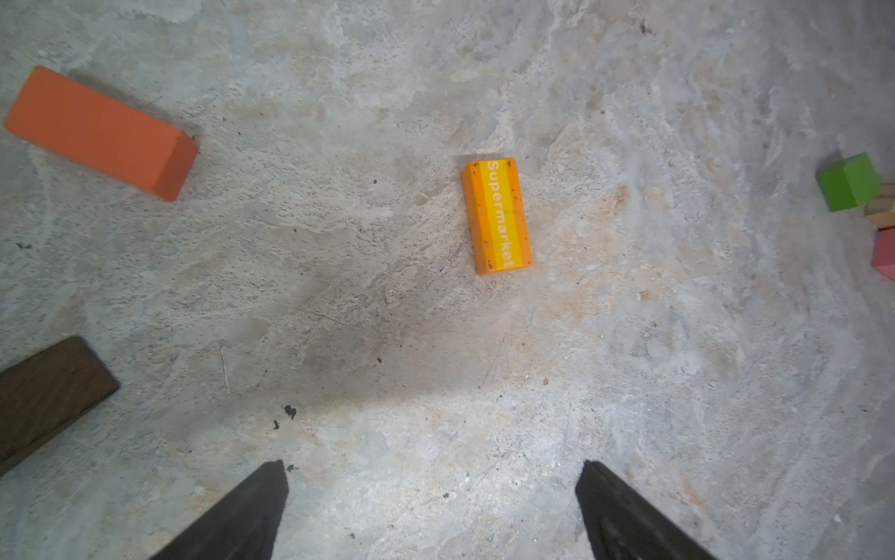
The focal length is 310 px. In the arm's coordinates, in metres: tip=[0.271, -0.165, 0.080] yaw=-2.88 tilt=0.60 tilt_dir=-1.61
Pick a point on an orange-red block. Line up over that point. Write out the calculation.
Orange-red block: pixel (101, 131)
Going straight down, the gripper lands at: (400, 415)
Error right in the picture ≈ -0.135 m
Error up in the picture ≈ 0.124 m
Picture right, in the arm's axes = (cos(yaw), sin(yaw)) = (cos(-2.88), sin(-2.88)) = (-0.966, -0.259)
Picture up, in the arm's axes = (-sin(yaw), cos(yaw)) = (0.259, -0.966)
Move = error right × picture right + error up × picture up = -0.135 × (-0.966, -0.259) + 0.124 × (0.259, -0.966) = (0.163, -0.085) m
New position = tip + move = (0.271, -0.165) + (0.163, -0.085) = (0.434, -0.250) m
Distance to move = √(0.163² + (-0.085)²) = 0.184 m
Lined up before moving (within 0.02 m)? 0.184 ≥ 0.02, so no
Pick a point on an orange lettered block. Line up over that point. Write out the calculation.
Orange lettered block: pixel (498, 216)
Going straight down, the gripper lands at: (400, 415)
Error right in the picture ≈ 0.051 m
Error up in the picture ≈ 0.100 m
Picture right, in the arm's axes = (cos(yaw), sin(yaw)) = (cos(-2.88), sin(-2.88)) = (-0.966, -0.259)
Picture up, in the arm's axes = (-sin(yaw), cos(yaw)) = (0.259, -0.966)
Move = error right × picture right + error up × picture up = 0.051 × (-0.966, -0.259) + 0.100 × (0.259, -0.966) = (-0.023, -0.110) m
New position = tip + move = (0.271, -0.165) + (-0.023, -0.110) = (0.248, -0.275) m
Distance to move = √((-0.023)² + (-0.110)²) = 0.112 m
Lined up before moving (within 0.02 m)? 0.112 ≥ 0.02, so no
